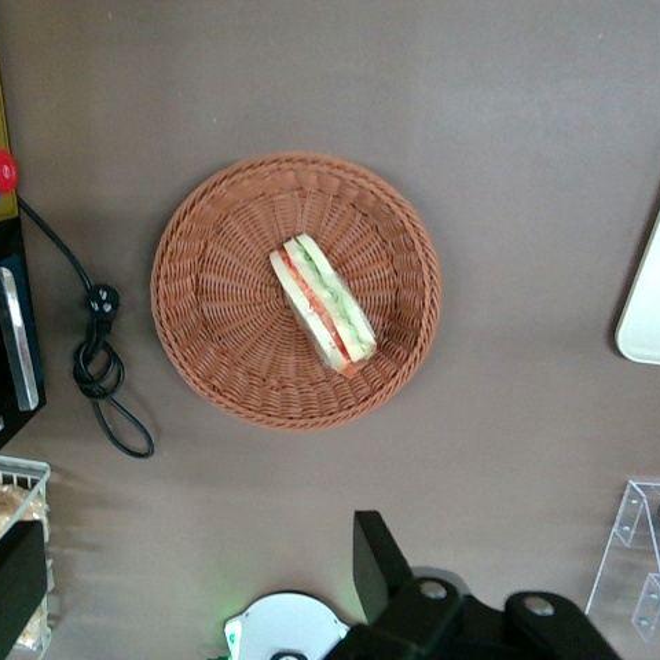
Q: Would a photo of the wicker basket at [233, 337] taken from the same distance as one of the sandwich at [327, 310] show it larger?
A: yes
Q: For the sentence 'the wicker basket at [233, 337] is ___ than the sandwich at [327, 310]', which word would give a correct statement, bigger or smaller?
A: bigger
